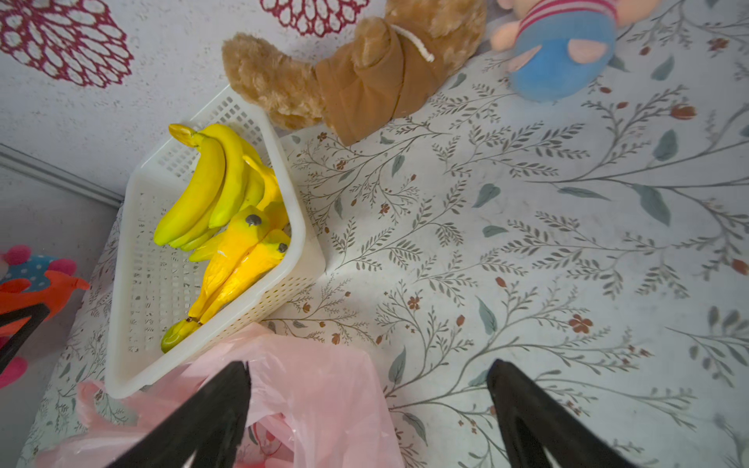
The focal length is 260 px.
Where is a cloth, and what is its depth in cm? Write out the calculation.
Position in the image: (378, 93)
Edge pixels: (326, 106), (422, 56)
Size in pixels = √((422 − 326)² + (106 − 56)²) = 108 px
True size ≈ 11.9 cm
Depth = focal length × true size ÷ size in pixels = 260 × 11.9 ÷ 108 = 28.6 cm
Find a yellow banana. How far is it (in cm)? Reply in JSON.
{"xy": [271, 254], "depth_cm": 24.3}
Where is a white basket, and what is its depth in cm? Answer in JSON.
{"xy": [157, 280], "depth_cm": 36.7}
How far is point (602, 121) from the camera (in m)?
0.256
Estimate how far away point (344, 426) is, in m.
0.183
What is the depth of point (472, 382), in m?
0.228
